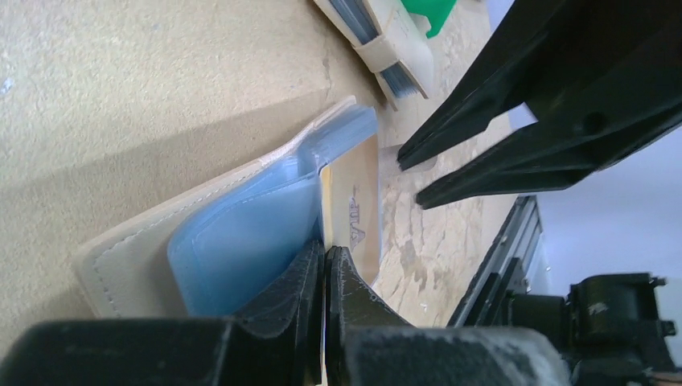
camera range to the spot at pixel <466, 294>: 355 millimetres
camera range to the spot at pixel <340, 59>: 227 millimetres
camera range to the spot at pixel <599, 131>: 123 millimetres
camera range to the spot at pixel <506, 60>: 142 millimetres
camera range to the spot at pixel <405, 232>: 270 millimetres
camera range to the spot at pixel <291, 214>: 119 millimetres
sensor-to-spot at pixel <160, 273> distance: 108 millimetres
